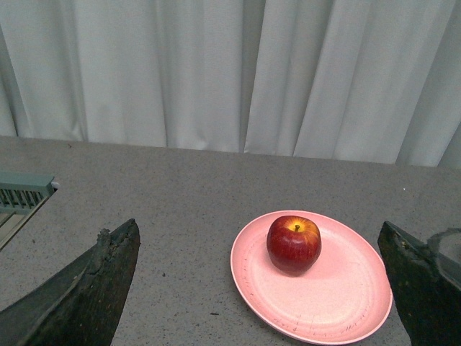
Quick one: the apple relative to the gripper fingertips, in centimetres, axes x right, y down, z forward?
(7.6, 6.9, 29.0)

